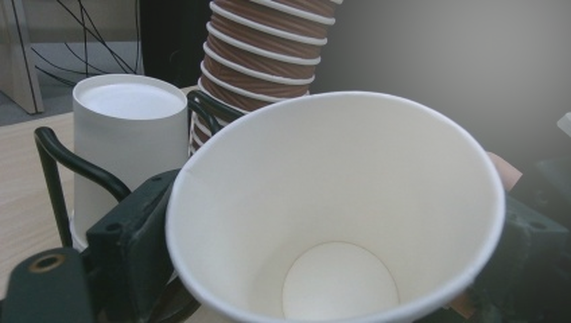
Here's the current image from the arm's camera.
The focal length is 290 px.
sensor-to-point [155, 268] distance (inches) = 2.7
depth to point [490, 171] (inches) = 2.6
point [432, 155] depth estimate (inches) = 2.9
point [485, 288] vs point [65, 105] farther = point [65, 105]
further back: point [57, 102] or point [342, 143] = point [57, 102]
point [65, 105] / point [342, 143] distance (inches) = 71.8
